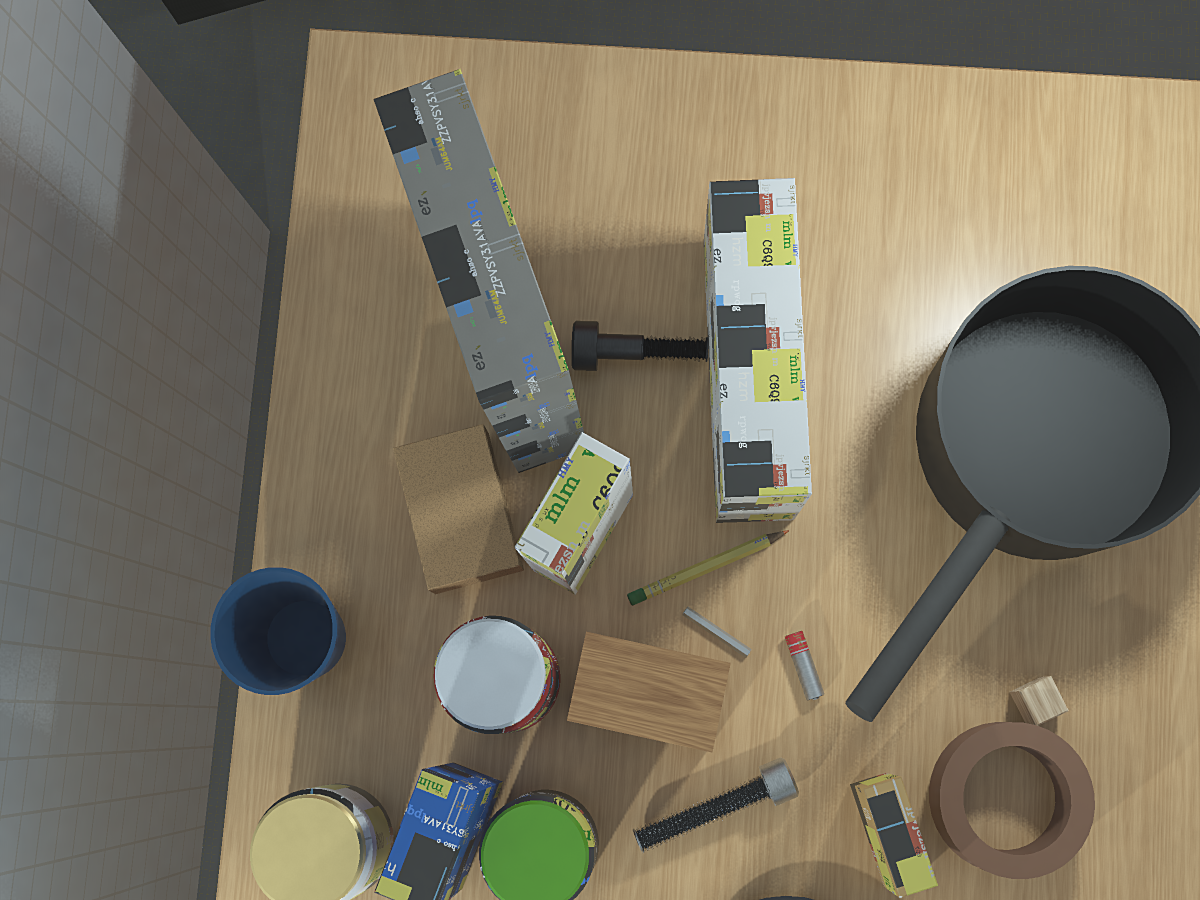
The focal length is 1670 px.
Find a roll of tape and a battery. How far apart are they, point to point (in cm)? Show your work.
Roll of tape: at (1062, 823), depth ≈ 119.1 cm
Battery: at (804, 665), depth ≈ 123.6 cm
Difference in the image plane ≈ 20.8 cm
Depth difference = 123.6 − 119.1 = 4.5 cm
Total distance = √(difference in the image plane² + depth difference²) = √(20.8² + 4.5²) = 21.3 cm
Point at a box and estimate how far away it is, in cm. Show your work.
Position in the image: (458, 509)
Edges: (438, 436), (476, 582)
Size in pixels = √((476 − 438)² + (582 − 436)²) = 151 px
Real size ≈ 11.3 cm
Distance = focal length × real size ÷ size in pixels = 1670 × 11.3 ÷ 151 = 125.0 cm
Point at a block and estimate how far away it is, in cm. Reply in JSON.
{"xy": [1039, 701], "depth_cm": 120.6}
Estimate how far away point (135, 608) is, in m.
1.578
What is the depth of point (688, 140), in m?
1.319
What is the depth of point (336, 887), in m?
1.120
